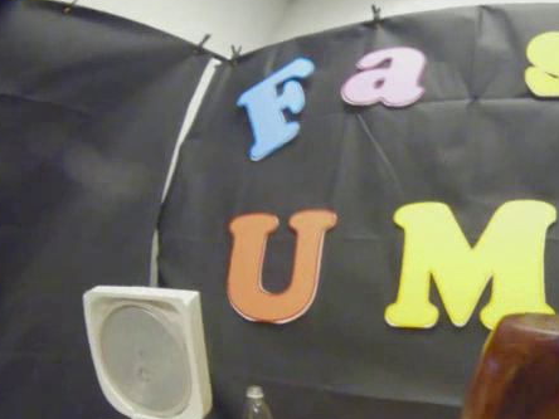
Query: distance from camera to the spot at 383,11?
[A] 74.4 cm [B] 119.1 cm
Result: [B]
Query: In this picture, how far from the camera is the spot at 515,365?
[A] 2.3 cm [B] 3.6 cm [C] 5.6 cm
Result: [C]
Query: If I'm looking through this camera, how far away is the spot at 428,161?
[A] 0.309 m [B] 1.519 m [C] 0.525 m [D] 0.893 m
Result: [D]
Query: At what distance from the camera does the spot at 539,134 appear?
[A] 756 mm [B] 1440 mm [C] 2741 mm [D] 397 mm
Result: [A]
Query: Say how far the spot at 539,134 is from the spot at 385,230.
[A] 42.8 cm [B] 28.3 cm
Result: [A]
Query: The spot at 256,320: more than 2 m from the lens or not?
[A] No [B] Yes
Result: [A]
